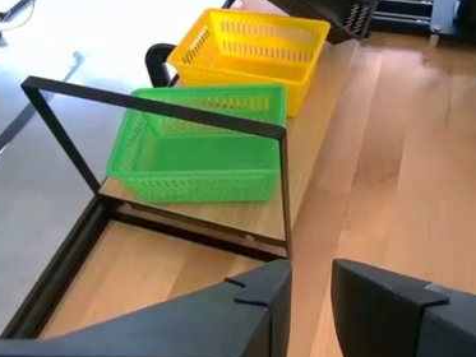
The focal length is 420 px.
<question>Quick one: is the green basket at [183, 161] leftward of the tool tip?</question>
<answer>Yes</answer>
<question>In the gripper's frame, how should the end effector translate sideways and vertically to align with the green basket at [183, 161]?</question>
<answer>Left: 10.6 cm and down: 4.6 cm</answer>
